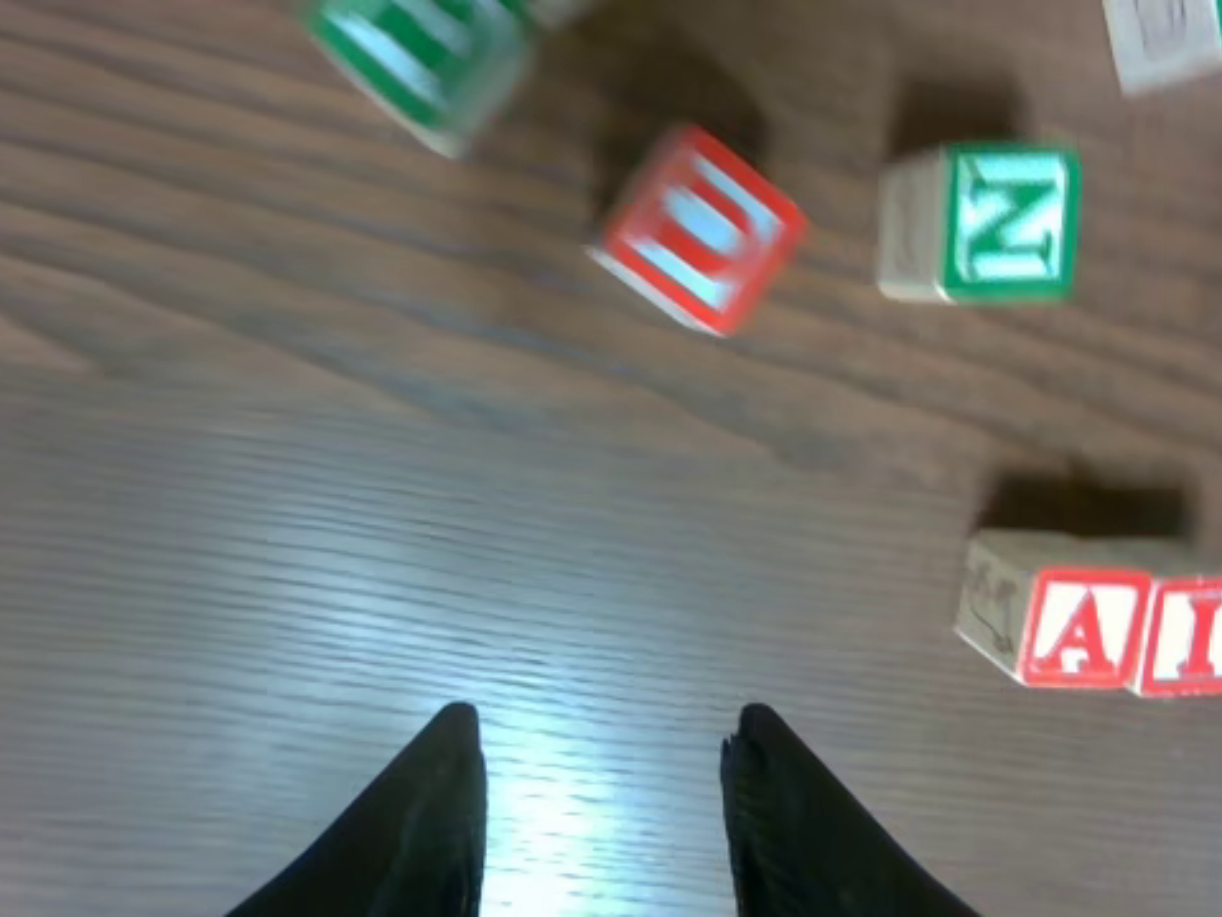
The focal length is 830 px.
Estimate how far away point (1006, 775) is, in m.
0.233
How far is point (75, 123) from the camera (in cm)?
17.4
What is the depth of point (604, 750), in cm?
21.8
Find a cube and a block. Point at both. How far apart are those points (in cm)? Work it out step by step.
Cube: at (981, 202), depth ≈ 16.7 cm
Block: at (703, 227), depth ≈ 16.3 cm
Difference in the image plane ≈ 5.7 cm
Depth difference = 16.7 - 16.3 = 0.4 cm
Total distance = sqrt(difference in the image plane^2 + depth difference^2) = sqrt(5.7^2 + 0.4^2) = 5.7 cm
